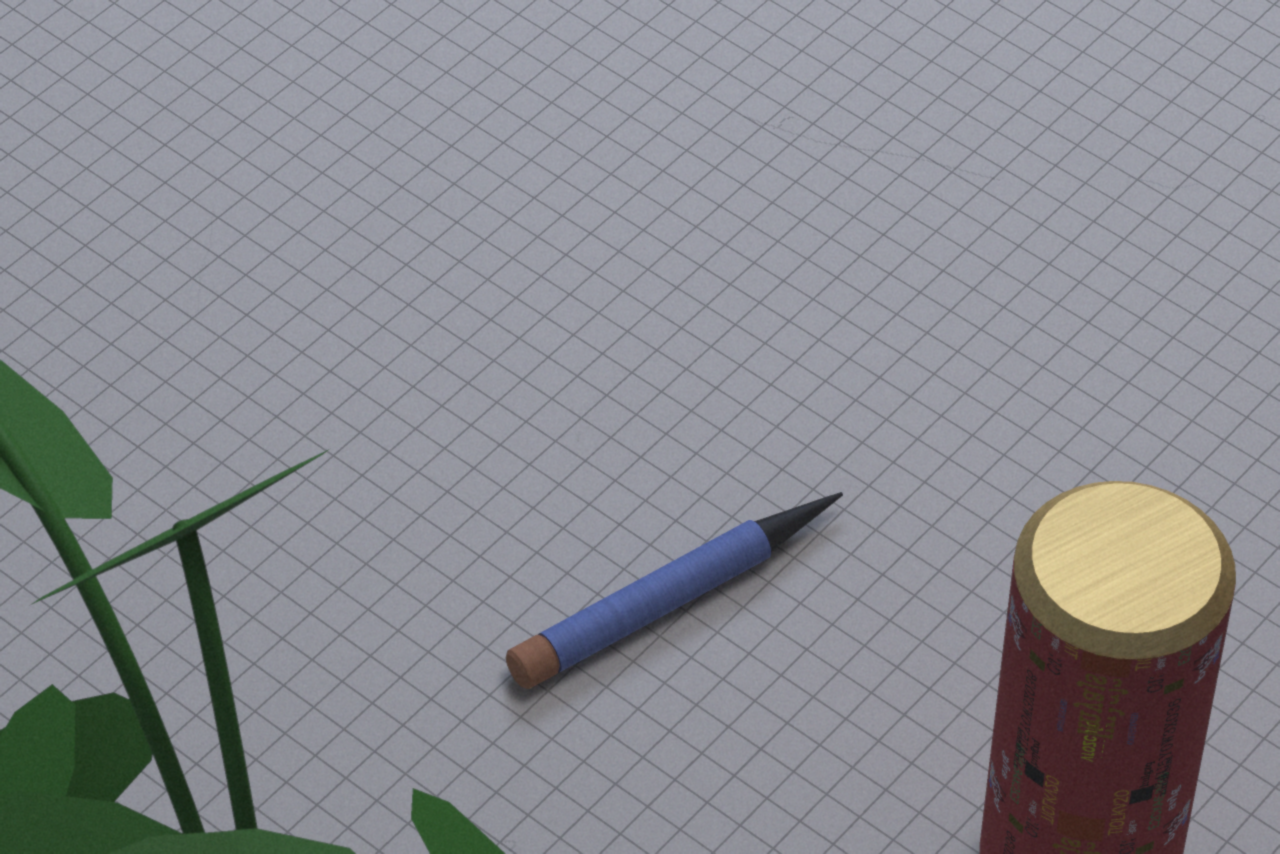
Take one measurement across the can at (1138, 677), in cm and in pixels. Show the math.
Real size ≈ 5.2 cm
Opposite edges: (1001, 661), (1215, 686)
Apparent size = √((1215 - 1001)² + (686 - 661)²) = 215 px
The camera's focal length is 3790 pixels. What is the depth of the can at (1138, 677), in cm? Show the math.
Depth = focal length × real size / apparent size = 3790 × 5.2 / 215 = 91.7 cm
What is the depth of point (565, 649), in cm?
103.9
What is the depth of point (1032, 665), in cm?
91.1
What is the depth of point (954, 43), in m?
1.204
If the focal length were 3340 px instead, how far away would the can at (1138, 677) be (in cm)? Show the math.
Depth = focal length × real size / apparent size = 3340 × 5.2 / 215 = 80.8 cm
